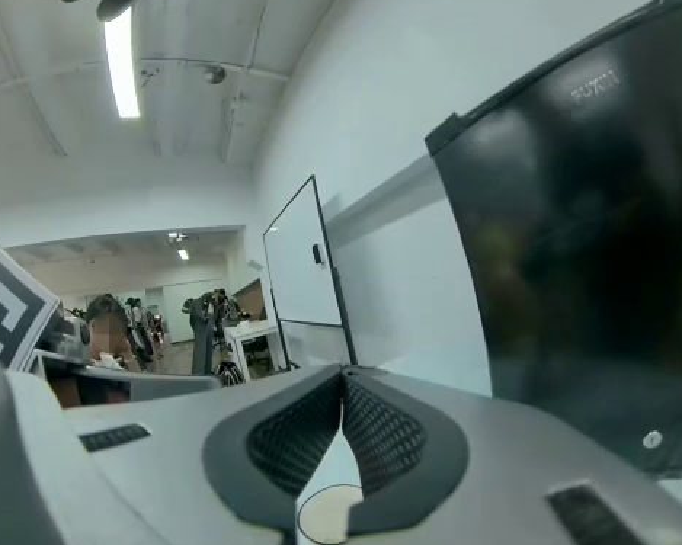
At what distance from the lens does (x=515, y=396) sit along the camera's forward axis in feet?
0.691

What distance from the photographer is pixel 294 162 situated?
67.13 inches

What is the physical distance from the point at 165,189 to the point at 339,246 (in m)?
2.550

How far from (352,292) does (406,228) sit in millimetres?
661

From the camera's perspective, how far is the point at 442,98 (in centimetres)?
64.1

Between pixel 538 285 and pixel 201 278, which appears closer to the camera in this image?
pixel 538 285

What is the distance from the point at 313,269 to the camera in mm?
1334

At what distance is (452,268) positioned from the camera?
0.916m

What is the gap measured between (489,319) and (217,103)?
9.783 ft

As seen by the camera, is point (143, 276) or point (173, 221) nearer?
point (173, 221)

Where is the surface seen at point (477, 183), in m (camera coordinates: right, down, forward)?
(0.157, -0.100, 0.217)

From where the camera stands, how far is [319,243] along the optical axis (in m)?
1.230

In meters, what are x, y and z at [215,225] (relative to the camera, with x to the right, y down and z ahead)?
(-1.647, -0.598, 2.621)

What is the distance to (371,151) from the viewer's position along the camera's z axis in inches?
39.01

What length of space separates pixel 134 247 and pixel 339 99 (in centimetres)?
593.5

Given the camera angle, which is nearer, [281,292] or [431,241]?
[431,241]

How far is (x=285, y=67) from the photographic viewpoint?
4.904 feet
